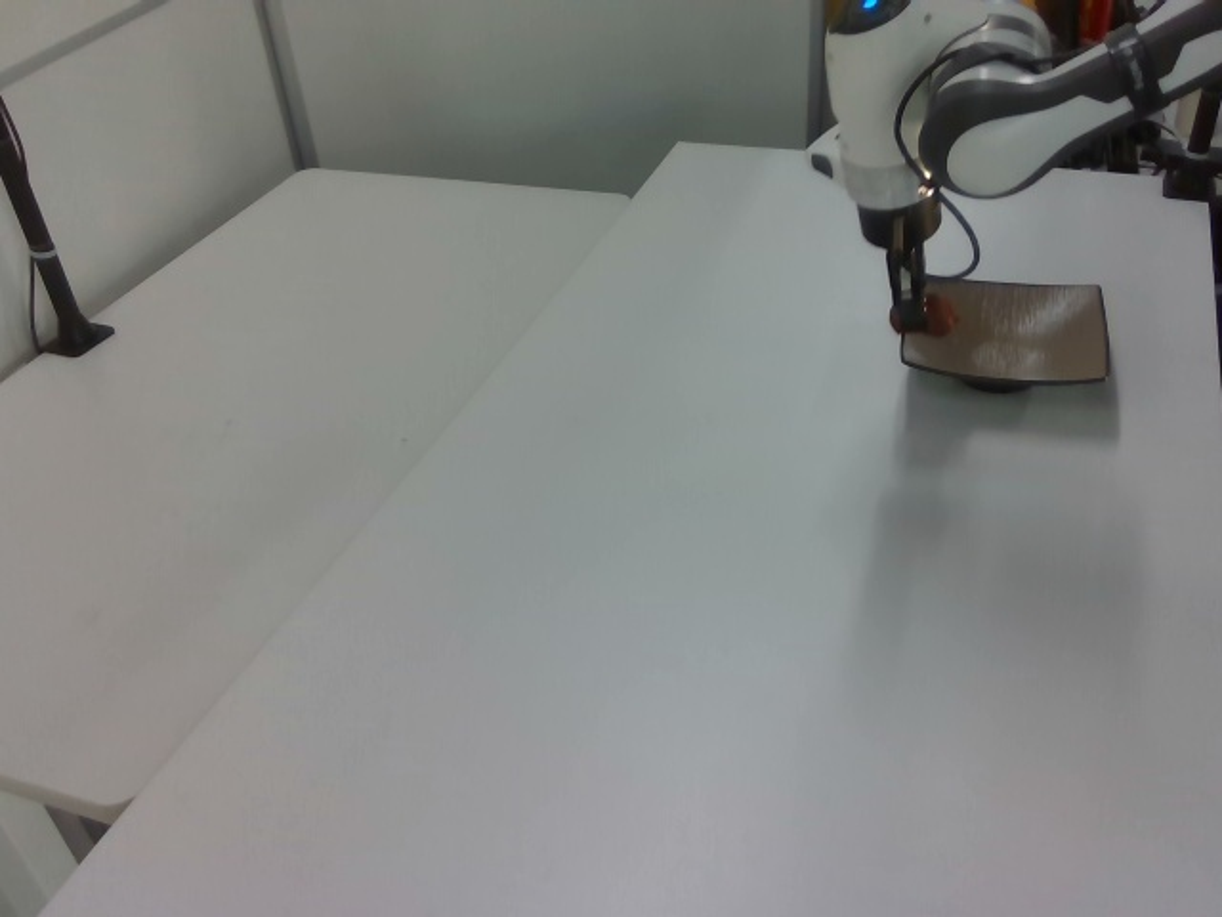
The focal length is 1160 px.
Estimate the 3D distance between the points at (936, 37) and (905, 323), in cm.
32.6
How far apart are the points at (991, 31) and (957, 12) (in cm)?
3.2
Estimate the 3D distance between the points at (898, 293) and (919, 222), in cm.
7.1
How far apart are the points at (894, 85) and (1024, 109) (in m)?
0.125
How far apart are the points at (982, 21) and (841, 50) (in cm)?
11.2
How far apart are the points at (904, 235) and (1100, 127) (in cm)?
23.3
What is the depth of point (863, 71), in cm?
95.0
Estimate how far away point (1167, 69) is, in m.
0.831
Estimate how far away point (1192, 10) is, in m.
0.811
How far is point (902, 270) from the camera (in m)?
1.107
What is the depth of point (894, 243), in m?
1.086
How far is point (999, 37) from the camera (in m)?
0.920
